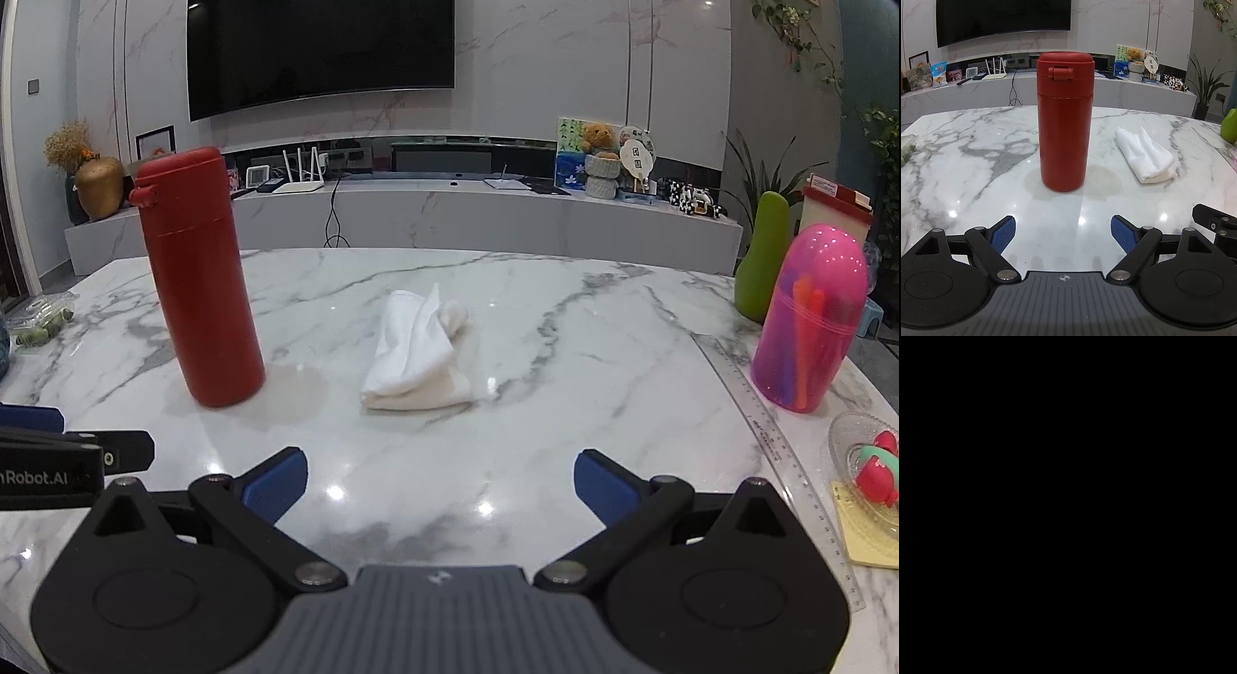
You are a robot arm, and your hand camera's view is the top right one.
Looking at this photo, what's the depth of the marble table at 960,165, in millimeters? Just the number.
304
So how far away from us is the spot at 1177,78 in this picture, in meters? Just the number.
1.561
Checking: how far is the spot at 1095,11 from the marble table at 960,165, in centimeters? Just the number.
166.7
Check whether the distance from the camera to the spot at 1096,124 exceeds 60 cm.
No
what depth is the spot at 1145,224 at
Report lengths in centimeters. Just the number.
22.5
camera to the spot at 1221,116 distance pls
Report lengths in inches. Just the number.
71.3
